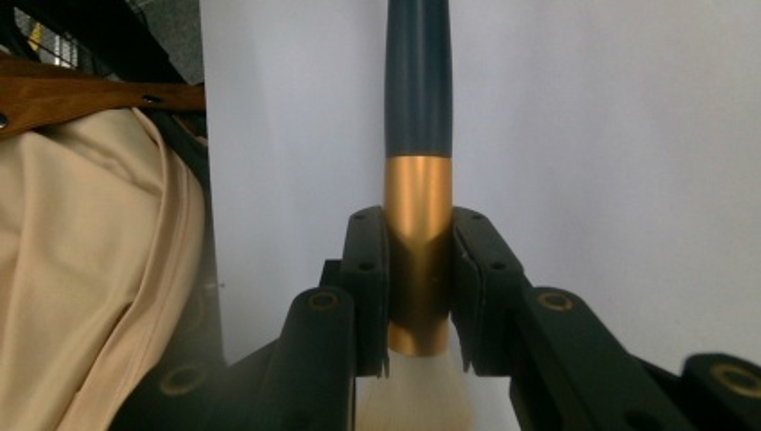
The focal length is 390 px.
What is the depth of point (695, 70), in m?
0.158
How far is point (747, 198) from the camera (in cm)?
14.4
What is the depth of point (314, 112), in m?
0.191
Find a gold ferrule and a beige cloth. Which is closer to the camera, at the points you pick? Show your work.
Gold ferrule: pixel (419, 175), depth ≈ 7.9 cm
Beige cloth: pixel (101, 196), depth ≈ 23.6 cm
Comparison: 7.9 < 23.6
Closer to the camera: gold ferrule
